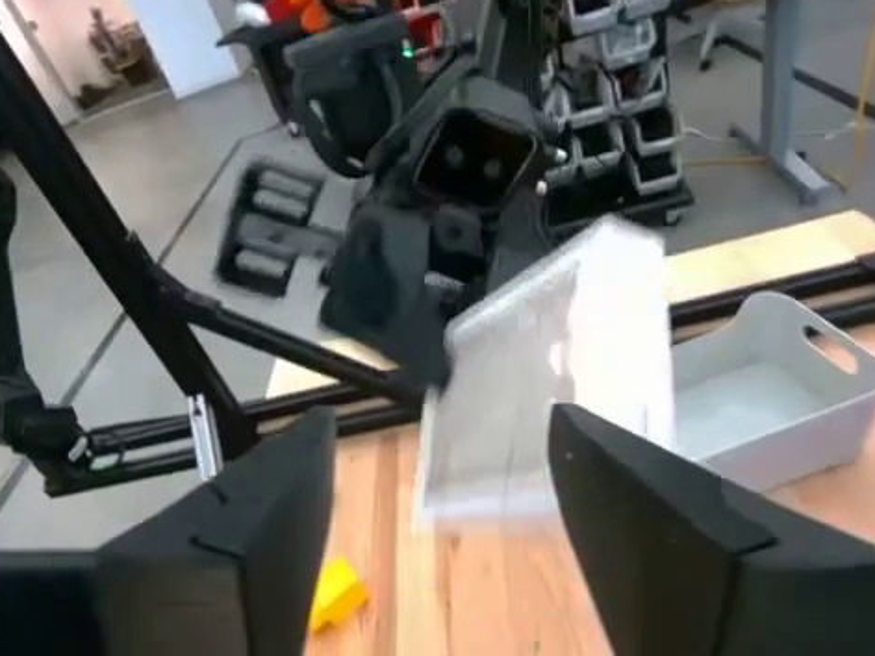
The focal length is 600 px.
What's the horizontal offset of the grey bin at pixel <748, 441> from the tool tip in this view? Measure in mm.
right by 248

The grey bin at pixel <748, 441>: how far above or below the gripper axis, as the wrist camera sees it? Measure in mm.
down by 169

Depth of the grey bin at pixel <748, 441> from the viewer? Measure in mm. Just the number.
421

